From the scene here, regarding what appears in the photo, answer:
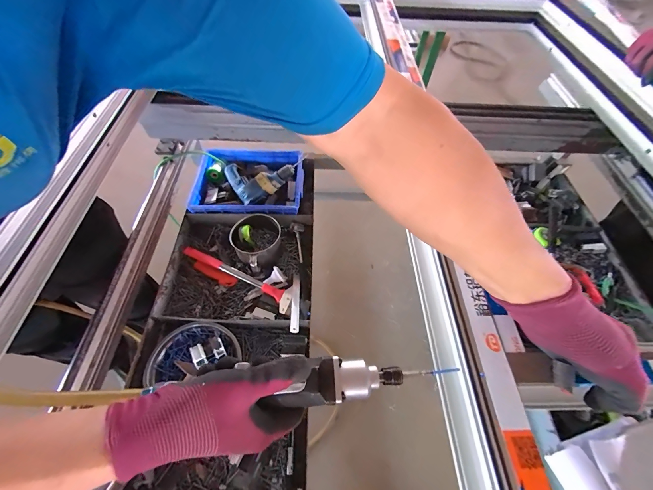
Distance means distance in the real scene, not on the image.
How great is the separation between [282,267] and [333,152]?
2.040ft

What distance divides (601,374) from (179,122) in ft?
3.134

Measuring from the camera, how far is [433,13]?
98.0 centimetres

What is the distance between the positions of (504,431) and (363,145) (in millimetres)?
275

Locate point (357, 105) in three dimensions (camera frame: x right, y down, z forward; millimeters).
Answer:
(23, -105, 206)

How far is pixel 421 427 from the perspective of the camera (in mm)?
1066

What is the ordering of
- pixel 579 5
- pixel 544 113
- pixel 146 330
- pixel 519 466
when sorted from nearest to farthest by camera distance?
pixel 519 466
pixel 146 330
pixel 544 113
pixel 579 5

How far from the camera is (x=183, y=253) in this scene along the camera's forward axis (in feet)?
2.730

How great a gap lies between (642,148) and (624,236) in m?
0.369

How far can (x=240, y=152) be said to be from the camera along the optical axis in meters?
0.972

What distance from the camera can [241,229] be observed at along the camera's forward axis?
2.625 ft

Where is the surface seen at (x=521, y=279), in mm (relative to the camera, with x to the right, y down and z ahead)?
(178, 31, 251)

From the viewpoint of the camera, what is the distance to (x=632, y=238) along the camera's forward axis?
888 millimetres

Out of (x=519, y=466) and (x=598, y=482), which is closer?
(x=519, y=466)

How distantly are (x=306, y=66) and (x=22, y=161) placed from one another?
8.84 inches

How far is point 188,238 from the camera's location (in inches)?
33.69

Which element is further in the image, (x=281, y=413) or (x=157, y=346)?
(x=157, y=346)

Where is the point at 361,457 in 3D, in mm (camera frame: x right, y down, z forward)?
(129, 799, 1035)

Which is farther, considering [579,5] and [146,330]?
[579,5]

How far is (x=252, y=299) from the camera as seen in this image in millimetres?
760

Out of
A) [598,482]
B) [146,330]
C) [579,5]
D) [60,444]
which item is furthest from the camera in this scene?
[579,5]

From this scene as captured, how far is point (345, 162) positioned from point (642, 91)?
0.878 m

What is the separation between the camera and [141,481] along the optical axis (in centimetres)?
56.9
